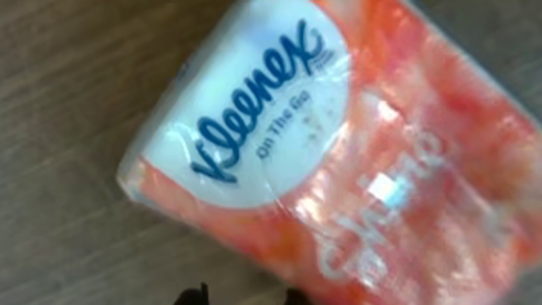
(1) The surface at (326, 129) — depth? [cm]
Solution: Roughly 8.2 centimetres from the viewpoint.
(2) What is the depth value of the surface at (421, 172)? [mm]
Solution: About 88 millimetres.
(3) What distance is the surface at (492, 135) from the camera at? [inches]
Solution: The depth is 3.5 inches.
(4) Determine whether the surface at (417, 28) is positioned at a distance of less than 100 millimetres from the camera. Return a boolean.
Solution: True
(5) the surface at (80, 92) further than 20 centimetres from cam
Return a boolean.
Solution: False
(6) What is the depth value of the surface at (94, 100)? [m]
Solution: Estimated at 0.101 metres.
